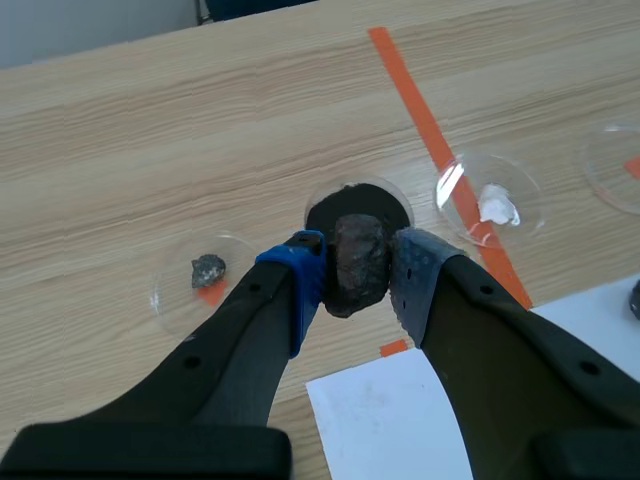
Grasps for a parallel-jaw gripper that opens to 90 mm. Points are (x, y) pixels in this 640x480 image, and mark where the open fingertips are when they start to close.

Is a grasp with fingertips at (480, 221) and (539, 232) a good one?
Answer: No

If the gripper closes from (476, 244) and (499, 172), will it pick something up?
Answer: Yes

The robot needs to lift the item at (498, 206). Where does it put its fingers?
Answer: [[466, 210], [520, 205]]

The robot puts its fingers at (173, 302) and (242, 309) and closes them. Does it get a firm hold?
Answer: No

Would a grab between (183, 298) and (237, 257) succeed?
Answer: Yes

